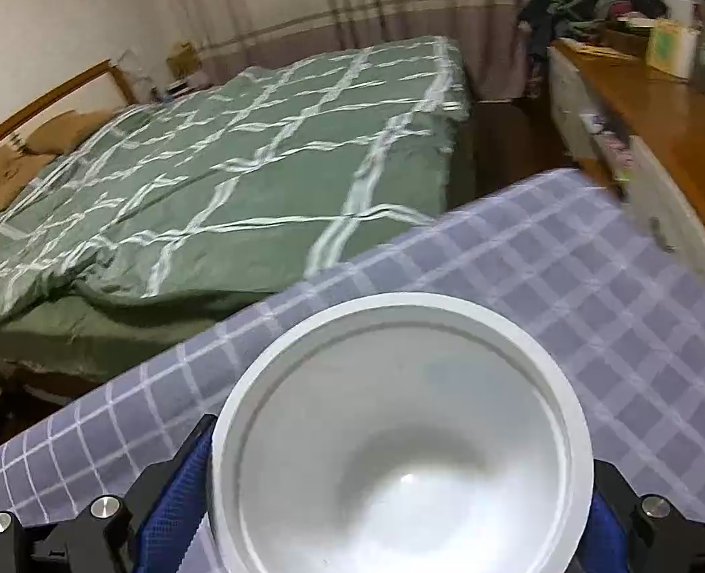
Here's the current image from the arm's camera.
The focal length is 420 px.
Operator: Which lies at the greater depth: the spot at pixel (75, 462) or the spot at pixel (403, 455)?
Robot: Probably the spot at pixel (75, 462).
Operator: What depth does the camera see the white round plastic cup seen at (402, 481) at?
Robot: Around 10.7 centimetres.
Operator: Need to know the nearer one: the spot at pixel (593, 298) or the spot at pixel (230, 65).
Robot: The spot at pixel (593, 298) is closer.
